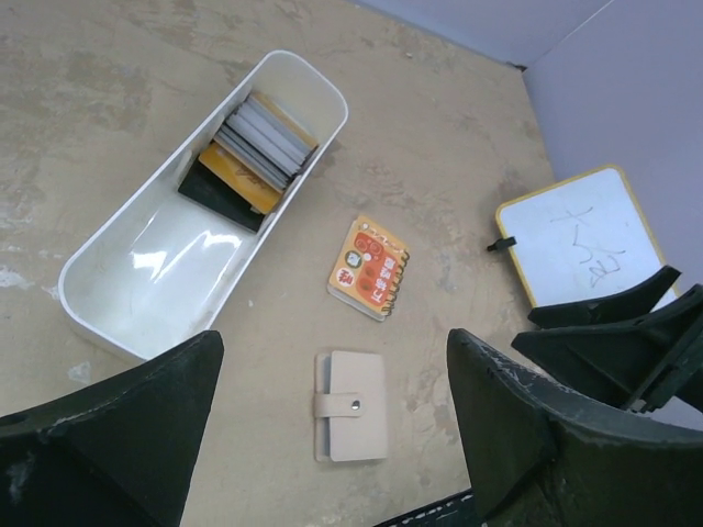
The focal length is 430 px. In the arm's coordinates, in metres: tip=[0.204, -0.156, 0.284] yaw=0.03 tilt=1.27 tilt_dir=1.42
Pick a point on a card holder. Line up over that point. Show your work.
Card holder: pixel (349, 379)
Spot straight below the gripper: (183, 401)
Error right in the picture ≈ 0.154 m
Error up in the picture ≈ 0.027 m
Picture right, in the arm's axes = (cos(yaw), sin(yaw)) = (cos(0.03), sin(0.03)) = (1.000, 0.030)
Picture up, in the arm's axes = (-sin(yaw), cos(yaw)) = (-0.030, 1.000)
Move = error right × picture right + error up × picture up = 0.154 × (1.000, 0.030) + 0.027 × (-0.030, 1.000) = (0.153, 0.032) m
New position = tip + move = (0.204, -0.156) + (0.153, 0.032) = (0.357, -0.124) m
Length of the move = √(0.153² + 0.032²) = 0.156 m
Lined up already (within 0.02 m)? 0.156 ≥ 0.02, so no
